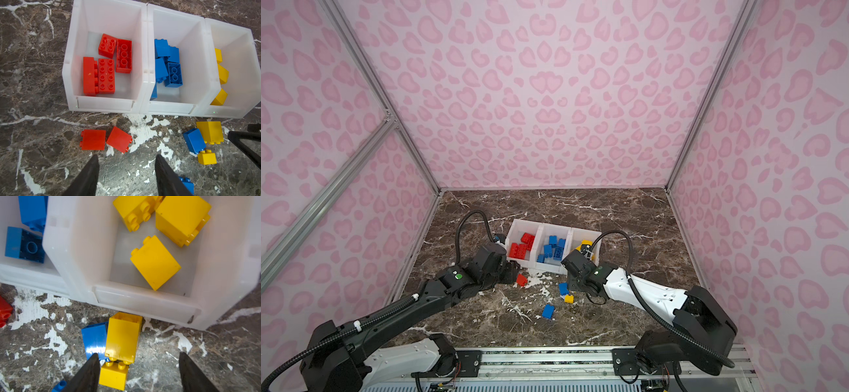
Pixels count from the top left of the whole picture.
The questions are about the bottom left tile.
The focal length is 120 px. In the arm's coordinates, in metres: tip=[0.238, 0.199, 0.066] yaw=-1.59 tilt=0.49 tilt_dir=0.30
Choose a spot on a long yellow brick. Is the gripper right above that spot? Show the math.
Long yellow brick: pixel (122, 337)
Going straight down, the gripper lands at: (145, 333)
Offset right in the image ≈ -0.020 m
Offset up in the image ≈ 0.006 m (measured in the arm's xy plane; from this camera angle, the point appears below the landing spot)
Image right, in the arm's axes = (cos(yaw), sin(yaw)) = (cos(-1.59), sin(-1.59)) = (-0.019, -1.000)
Image up, in the arm's axes = (-sin(yaw), cos(yaw)) = (1.000, -0.019)
Move = offset right * image right + offset up * image up = -0.020 * (-0.019, -1.000) + 0.006 * (1.000, -0.019) = (0.006, 0.020) m
Goal = tip + move = (0.238, 0.199) + (0.006, 0.020) = (0.244, 0.219) m
Distance to move = sqrt(0.006^2 + 0.020^2) = 0.021 m
Lined up (within 0.02 m)? 0.021 >= 0.02, so no
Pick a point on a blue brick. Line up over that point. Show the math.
Blue brick: pixel (94, 341)
Going straight down, the gripper lands at: (145, 333)
Offset right in the image ≈ -0.059 m
Offset up in the image ≈ -0.006 m
Image right, in the arm's axes = (cos(yaw), sin(yaw)) = (cos(-1.59), sin(-1.59)) = (-0.019, -1.000)
Image up, in the arm's axes = (-sin(yaw), cos(yaw)) = (1.000, -0.019)
Move = offset right * image right + offset up * image up = -0.059 * (-0.019, -1.000) + (-0.006) * (1.000, -0.019) = (-0.005, 0.059) m
Goal = tip + move = (0.238, 0.199) + (-0.005, 0.059) = (0.233, 0.258) m
Distance to move = sqrt((-0.005)^2 + 0.059^2) = 0.059 m
Lined up before the move (within 0.02 m)? 0.059 >= 0.02, so no
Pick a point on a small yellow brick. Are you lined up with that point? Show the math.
Small yellow brick: pixel (114, 375)
Going straight down, the gripper lands at: (145, 333)
Offset right in the image ≈ -0.035 m
Offset up in the image ≈ -0.044 m
Image right, in the arm's axes = (cos(yaw), sin(yaw)) = (cos(-1.59), sin(-1.59)) = (-0.019, -1.000)
Image up, in the arm's axes = (-sin(yaw), cos(yaw)) = (1.000, -0.019)
Move = offset right * image right + offset up * image up = -0.035 * (-0.019, -1.000) + (-0.044) * (1.000, -0.019) = (-0.043, 0.036) m
Goal = tip + move = (0.238, 0.199) + (-0.043, 0.036) = (0.195, 0.235) m
Distance to move = sqrt((-0.043)^2 + 0.036^2) = 0.056 m
Lined up (within 0.02 m)? 0.056 >= 0.02, so no
